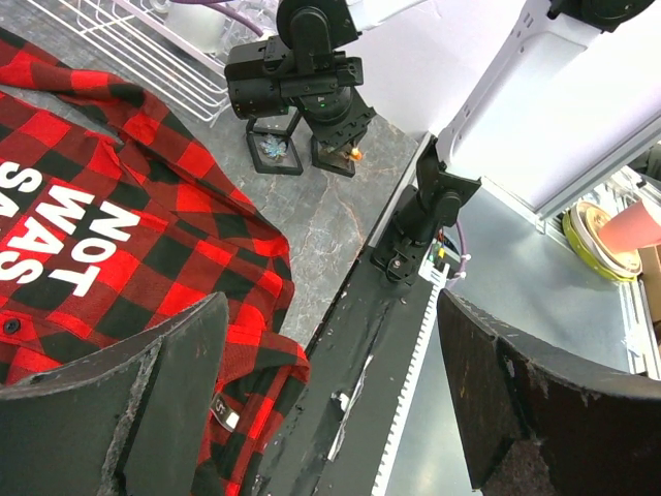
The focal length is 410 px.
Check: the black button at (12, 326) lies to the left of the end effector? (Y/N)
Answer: Y
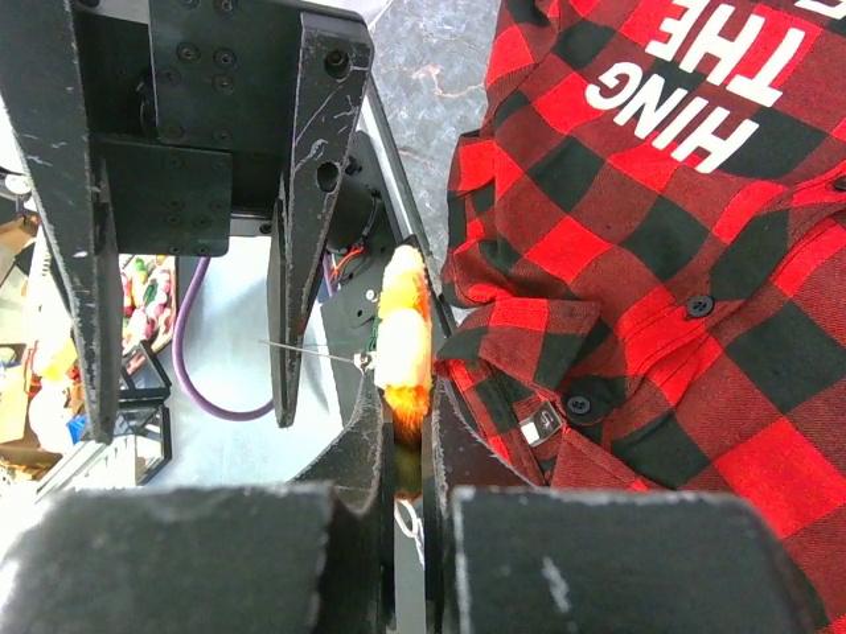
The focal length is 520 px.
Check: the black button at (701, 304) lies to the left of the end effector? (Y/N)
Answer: N
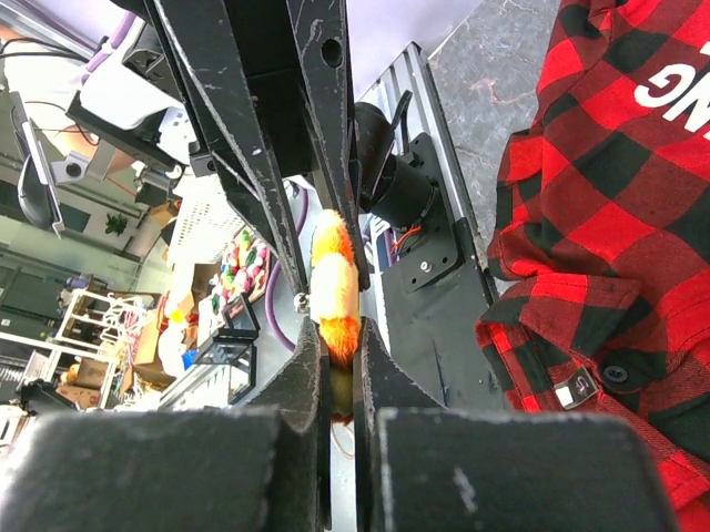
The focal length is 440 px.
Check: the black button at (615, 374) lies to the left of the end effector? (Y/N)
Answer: N
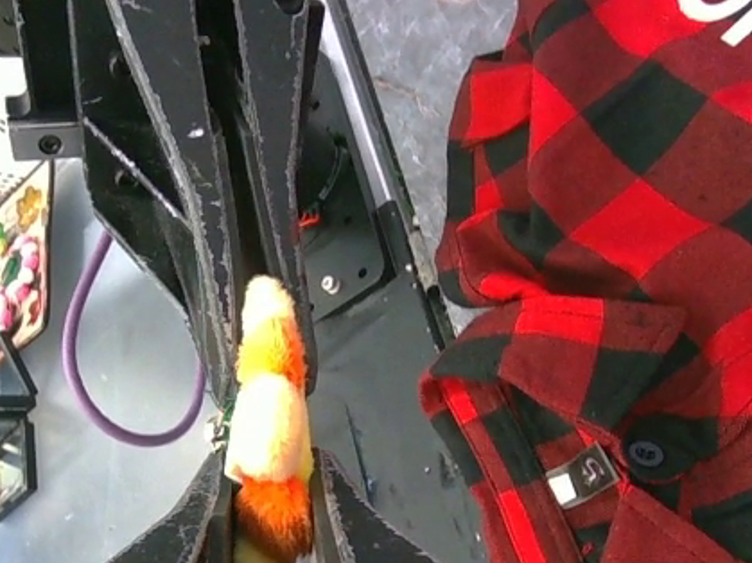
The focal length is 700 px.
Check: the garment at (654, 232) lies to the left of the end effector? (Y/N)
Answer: N
